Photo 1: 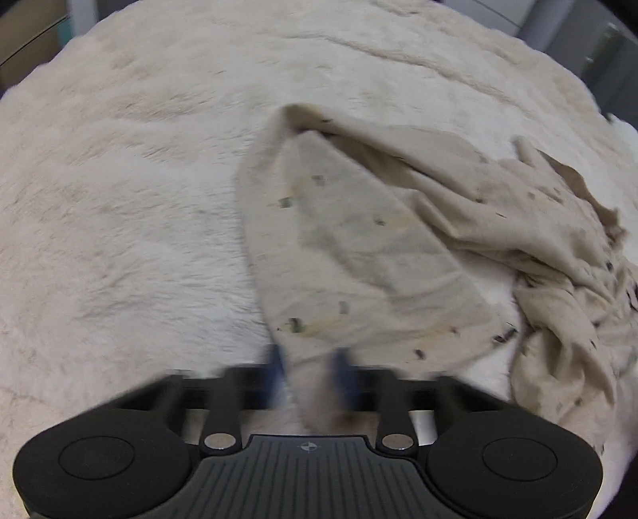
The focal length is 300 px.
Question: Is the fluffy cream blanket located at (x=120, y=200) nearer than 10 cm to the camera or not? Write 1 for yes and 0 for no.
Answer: 0

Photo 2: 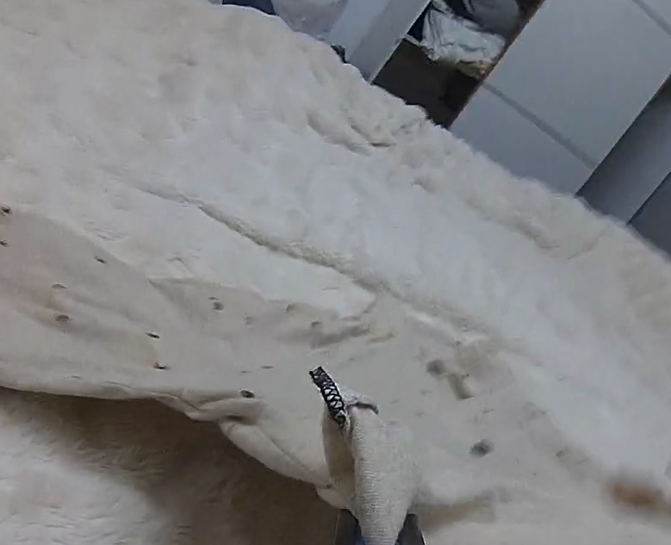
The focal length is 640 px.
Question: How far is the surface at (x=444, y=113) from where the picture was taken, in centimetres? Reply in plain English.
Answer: The camera is separated from the surface at (x=444, y=113) by 225.0 cm.

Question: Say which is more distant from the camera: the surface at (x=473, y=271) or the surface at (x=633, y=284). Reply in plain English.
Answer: Of the surface at (x=473, y=271) and the surface at (x=633, y=284), the one farther from the camera is the surface at (x=633, y=284).

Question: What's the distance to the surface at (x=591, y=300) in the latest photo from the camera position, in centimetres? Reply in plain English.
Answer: The distance between the lens and the surface at (x=591, y=300) in the latest photo is 133.7 cm.

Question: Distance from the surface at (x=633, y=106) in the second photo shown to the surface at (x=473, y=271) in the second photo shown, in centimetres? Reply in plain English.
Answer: The 3D distance between the surface at (x=473, y=271) in the second photo shown and the surface at (x=633, y=106) in the second photo shown comes to 152.9 cm.

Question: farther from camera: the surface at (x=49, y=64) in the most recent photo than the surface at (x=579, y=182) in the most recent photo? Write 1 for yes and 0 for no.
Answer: 0

